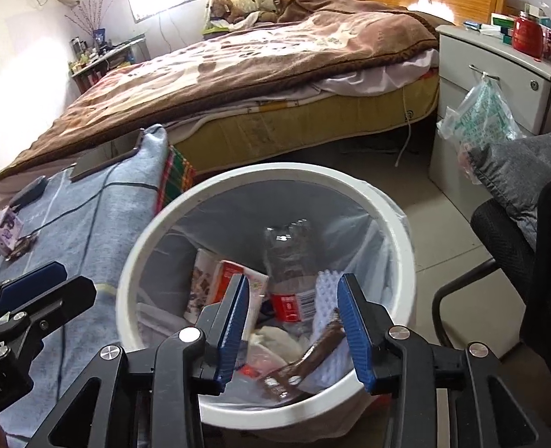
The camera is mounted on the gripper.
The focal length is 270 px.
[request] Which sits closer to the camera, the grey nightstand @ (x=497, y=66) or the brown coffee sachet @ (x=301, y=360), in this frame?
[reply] Going with the brown coffee sachet.
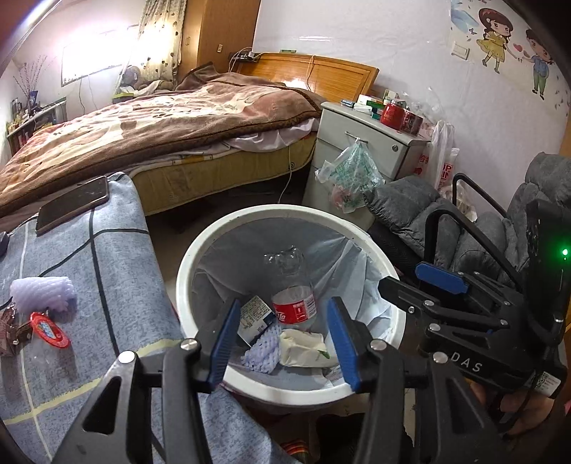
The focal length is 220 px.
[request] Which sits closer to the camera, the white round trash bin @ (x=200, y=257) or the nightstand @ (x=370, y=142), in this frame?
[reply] Going with the white round trash bin.
